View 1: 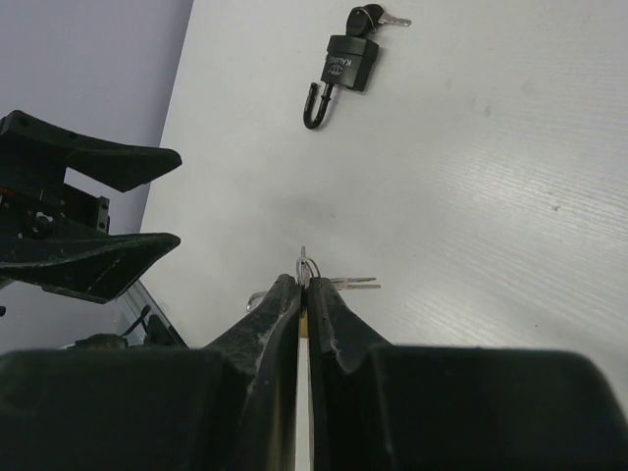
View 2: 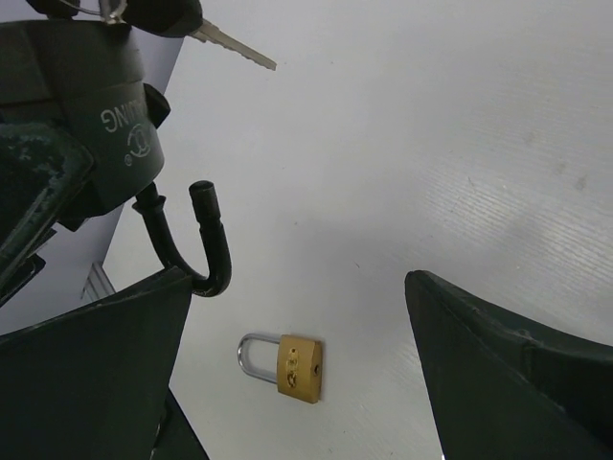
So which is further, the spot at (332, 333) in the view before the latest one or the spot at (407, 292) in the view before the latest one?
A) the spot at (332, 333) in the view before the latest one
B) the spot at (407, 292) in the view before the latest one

B) the spot at (407, 292) in the view before the latest one

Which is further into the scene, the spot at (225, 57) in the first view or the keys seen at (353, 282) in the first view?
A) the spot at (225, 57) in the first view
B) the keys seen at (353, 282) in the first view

A) the spot at (225, 57) in the first view

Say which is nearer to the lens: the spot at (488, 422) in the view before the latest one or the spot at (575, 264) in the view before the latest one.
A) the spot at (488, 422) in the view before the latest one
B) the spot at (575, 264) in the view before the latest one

A) the spot at (488, 422) in the view before the latest one

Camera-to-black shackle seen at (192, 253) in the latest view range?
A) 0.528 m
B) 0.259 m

A) 0.528 m

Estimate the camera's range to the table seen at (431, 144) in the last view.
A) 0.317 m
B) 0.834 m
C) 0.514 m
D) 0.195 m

A) 0.317 m

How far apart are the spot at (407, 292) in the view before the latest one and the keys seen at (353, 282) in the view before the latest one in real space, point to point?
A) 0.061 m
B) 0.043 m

A) 0.061 m

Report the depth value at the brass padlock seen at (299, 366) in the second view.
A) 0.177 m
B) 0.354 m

B) 0.354 m

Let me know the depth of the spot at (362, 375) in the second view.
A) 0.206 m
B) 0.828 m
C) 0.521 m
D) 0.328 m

D) 0.328 m

